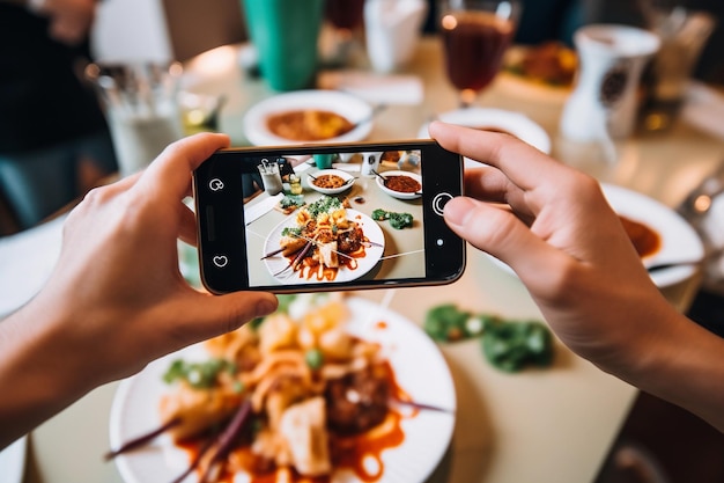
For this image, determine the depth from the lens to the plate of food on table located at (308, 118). roughly 108.8 cm
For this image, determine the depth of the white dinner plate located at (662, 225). roughly 90.0 cm
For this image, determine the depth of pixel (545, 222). roughly 58.5 cm
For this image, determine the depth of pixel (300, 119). roughly 109.3 cm
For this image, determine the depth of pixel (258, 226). roughly 61.9 cm
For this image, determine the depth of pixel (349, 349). roughly 77.0 cm
